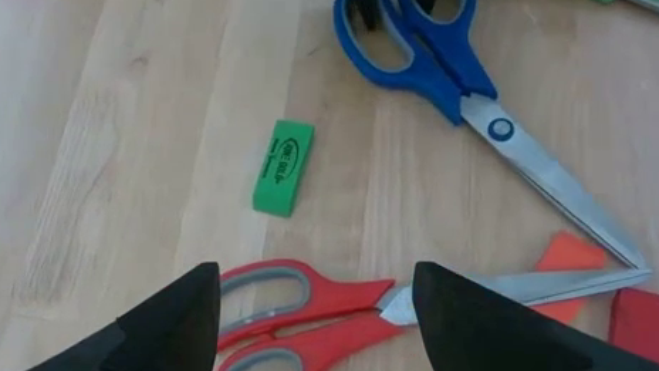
Input: Tell me the name of whichever is closer to the gripper's fingertips, the red scissors or the green eraser.
Output: The red scissors.
Input: For the green eraser to end up at the metal blade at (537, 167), does it shift right or left?
Output: Right.
Input: From the metal blade, is the red scissors down or up in the frame?
Output: Down.
